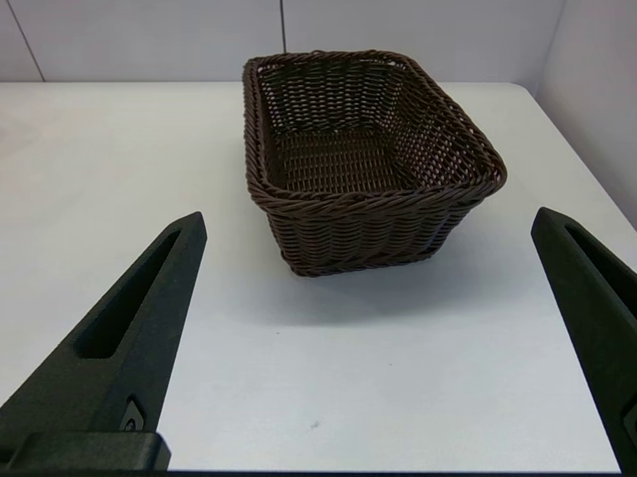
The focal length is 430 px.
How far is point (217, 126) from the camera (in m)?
0.583
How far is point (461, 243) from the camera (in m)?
0.392
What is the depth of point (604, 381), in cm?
8.8
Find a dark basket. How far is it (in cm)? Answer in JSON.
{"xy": [362, 146], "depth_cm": 51.2}
